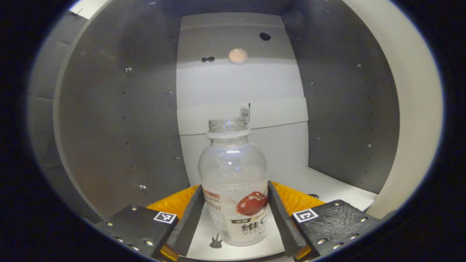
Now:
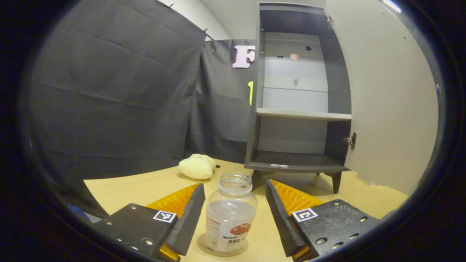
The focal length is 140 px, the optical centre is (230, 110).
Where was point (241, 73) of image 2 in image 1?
hidden
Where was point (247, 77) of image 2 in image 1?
hidden
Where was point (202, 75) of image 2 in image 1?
hidden
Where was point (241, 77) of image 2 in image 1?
hidden
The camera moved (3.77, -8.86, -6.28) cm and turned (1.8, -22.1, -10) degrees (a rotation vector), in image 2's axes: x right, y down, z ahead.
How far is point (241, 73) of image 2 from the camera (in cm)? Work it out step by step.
In image 1: hidden, so can't triangulate
Estimated depth ≈ 121.8 cm
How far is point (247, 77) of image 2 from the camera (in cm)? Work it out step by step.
In image 1: hidden, so can't triangulate
Estimated depth ≈ 119.8 cm
